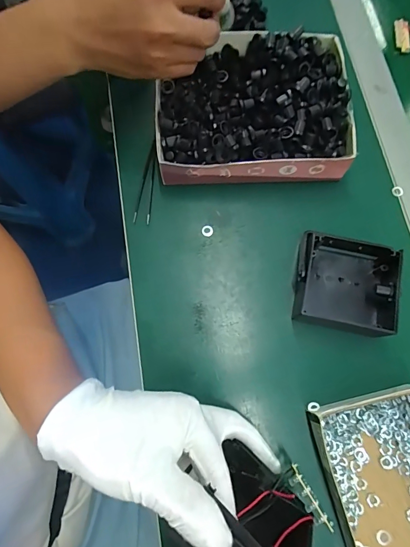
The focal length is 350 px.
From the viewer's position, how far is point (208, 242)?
36.7 centimetres

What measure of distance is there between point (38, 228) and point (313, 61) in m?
0.94

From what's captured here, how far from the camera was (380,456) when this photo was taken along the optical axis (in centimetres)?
30.8

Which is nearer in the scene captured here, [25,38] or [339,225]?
[25,38]

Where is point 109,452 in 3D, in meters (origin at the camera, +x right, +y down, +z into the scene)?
(-0.059, 0.110, 0.212)

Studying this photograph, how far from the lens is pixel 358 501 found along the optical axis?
29.9cm

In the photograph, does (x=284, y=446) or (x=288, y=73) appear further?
(x=288, y=73)

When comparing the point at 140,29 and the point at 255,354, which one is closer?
the point at 140,29

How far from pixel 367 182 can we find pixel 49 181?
81.7 cm

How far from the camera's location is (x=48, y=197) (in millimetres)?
945

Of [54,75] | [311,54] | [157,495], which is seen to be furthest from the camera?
[311,54]

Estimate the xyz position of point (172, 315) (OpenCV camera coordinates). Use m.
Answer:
(-0.032, 0.042, 0.346)

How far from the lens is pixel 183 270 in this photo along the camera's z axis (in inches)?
14.16

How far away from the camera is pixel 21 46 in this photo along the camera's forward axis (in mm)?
279

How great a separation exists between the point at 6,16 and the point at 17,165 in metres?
0.60

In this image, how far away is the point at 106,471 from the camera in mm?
206

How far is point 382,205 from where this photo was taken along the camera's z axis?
1.243 feet

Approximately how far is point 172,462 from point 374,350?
0.23m

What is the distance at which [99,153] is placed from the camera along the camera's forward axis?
3.114ft

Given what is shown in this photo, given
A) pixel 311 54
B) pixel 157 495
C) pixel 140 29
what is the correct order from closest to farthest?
pixel 157 495 → pixel 140 29 → pixel 311 54

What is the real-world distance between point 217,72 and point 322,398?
1.207ft

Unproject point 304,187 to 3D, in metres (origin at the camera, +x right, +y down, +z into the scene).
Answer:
(0.110, -0.094, 0.380)

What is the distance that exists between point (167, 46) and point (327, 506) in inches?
16.26
